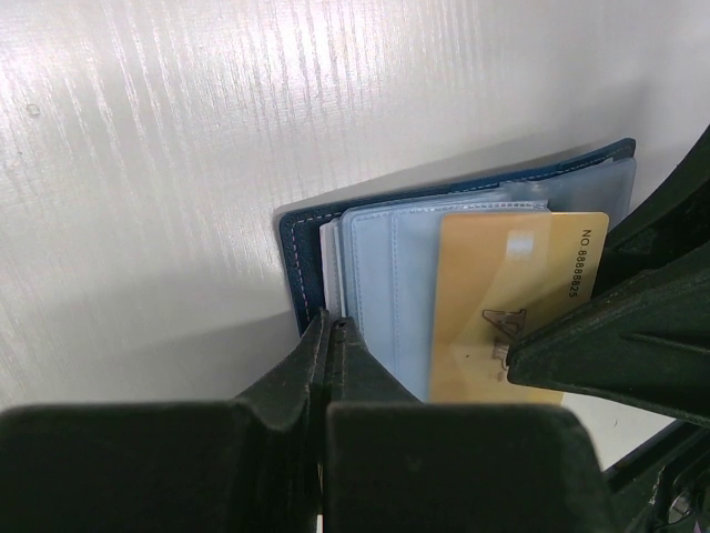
Between the spot at (132, 172) and the spot at (424, 152), how much farther out is the latter, in centimetres? Digits only.
4.0
In the actual world, the spot at (189, 385) is how far from the spot at (495, 502), in centimetres? Digits only.
12.6
Which one is deeper in the image, the spot at (638, 473) or the spot at (495, 502)?
spot at (638, 473)
